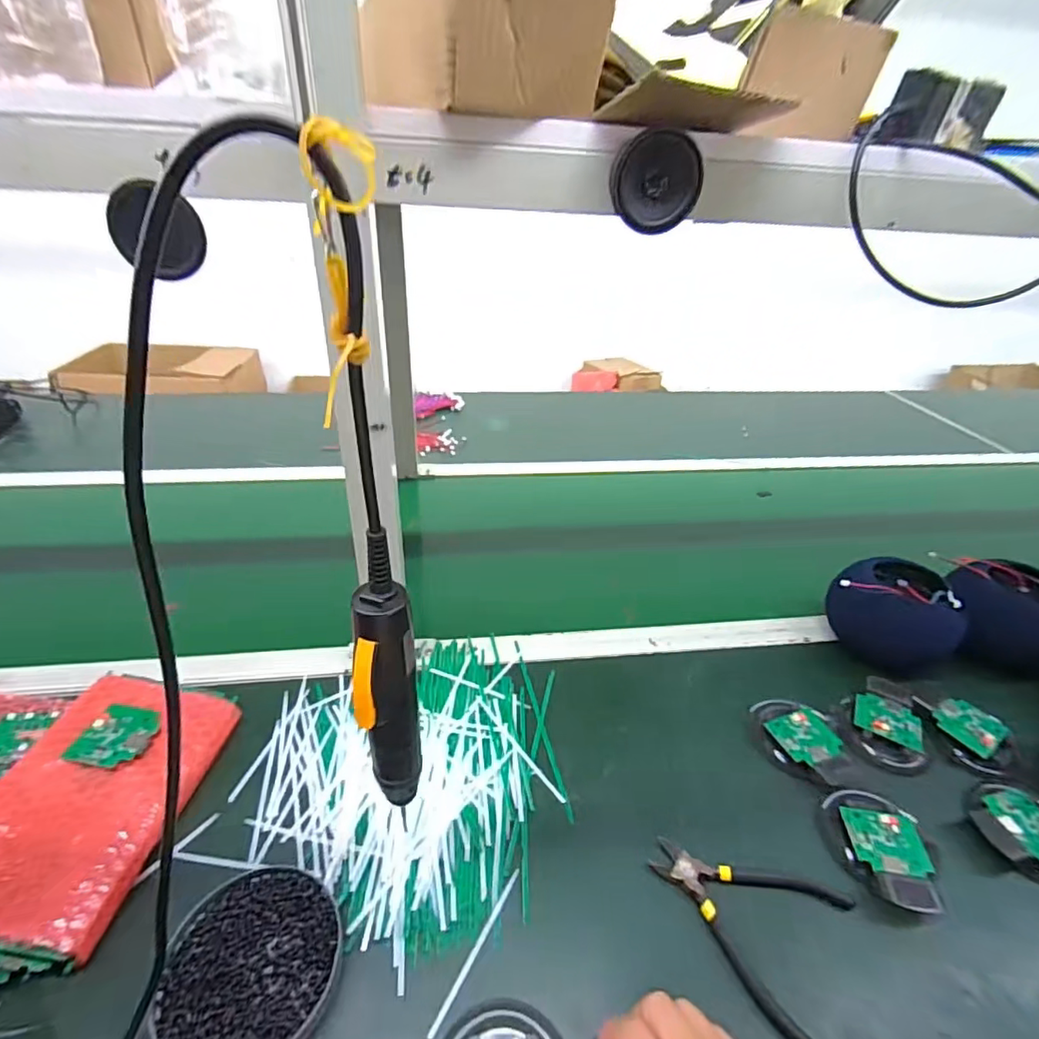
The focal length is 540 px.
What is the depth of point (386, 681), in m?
0.315
